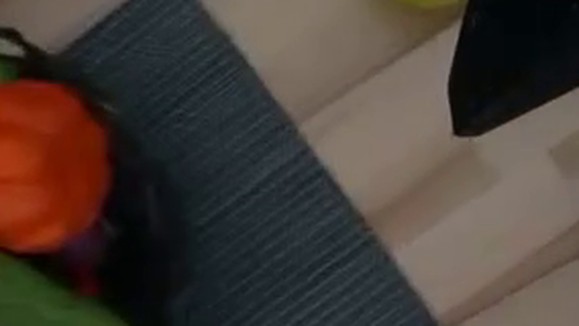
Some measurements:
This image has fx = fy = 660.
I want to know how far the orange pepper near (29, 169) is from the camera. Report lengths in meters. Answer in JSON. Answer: {"answer_m": 0.258}
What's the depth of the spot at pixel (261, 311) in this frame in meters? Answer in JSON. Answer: {"answer_m": 0.382}
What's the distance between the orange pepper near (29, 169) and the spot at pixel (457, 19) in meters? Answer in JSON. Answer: {"answer_m": 0.261}
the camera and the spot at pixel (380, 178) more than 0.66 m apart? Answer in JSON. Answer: {"answer": false}
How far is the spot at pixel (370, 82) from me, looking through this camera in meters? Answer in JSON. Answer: {"answer_m": 0.399}
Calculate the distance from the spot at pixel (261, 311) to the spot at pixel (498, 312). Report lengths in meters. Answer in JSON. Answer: {"answer_m": 0.134}
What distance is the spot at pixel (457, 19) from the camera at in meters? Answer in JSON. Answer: {"answer_m": 0.400}
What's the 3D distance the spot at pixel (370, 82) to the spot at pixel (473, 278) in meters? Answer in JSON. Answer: {"answer_m": 0.129}
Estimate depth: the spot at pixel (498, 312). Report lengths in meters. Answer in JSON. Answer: {"answer_m": 0.368}
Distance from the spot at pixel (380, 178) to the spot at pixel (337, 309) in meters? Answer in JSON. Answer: {"answer_m": 0.080}
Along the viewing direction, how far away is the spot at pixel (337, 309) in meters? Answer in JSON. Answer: {"answer_m": 0.377}
